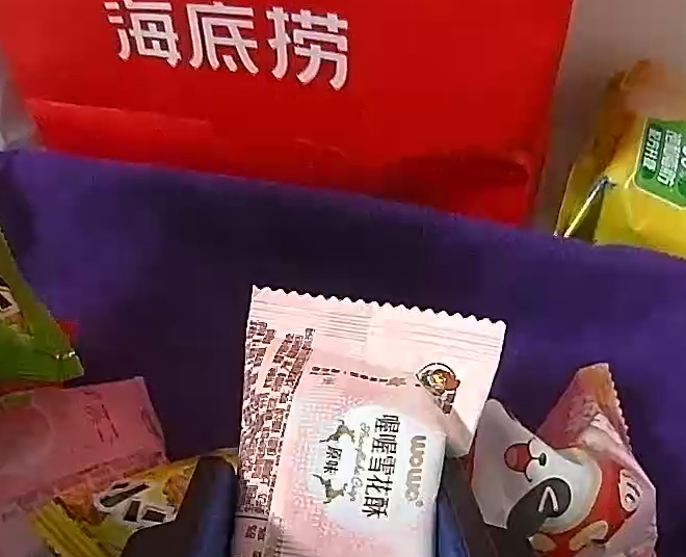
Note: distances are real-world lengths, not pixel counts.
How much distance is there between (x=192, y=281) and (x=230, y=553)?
0.151m

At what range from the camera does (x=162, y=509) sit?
0.143m

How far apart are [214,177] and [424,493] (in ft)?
0.547

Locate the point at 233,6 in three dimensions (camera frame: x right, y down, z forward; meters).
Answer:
(-0.035, -0.089, 0.195)

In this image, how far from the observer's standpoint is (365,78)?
20.0 cm

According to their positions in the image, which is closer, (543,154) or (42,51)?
(543,154)

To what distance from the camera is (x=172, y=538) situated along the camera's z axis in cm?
8.9

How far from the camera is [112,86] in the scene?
24.1 cm

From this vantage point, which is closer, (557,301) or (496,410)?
(496,410)

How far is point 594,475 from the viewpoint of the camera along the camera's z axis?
13.2 cm

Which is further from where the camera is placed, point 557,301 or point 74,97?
point 74,97

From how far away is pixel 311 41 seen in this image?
0.643ft

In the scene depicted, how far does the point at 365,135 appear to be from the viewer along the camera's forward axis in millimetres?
216

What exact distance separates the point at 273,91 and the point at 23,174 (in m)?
0.122

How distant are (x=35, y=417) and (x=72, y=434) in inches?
0.49

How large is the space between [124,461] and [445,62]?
153 millimetres

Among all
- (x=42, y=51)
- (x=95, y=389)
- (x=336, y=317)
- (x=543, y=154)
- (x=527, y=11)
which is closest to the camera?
(x=336, y=317)

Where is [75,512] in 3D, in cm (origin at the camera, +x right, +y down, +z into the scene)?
(-6.7, 5.8, 14.3)

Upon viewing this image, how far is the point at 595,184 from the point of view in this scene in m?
0.227

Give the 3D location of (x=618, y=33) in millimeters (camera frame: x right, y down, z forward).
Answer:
(130, -117, 267)

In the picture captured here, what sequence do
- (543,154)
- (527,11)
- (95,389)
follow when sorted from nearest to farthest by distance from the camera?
(527,11)
(95,389)
(543,154)

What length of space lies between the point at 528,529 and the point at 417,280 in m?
0.115

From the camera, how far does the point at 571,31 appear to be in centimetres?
27.5
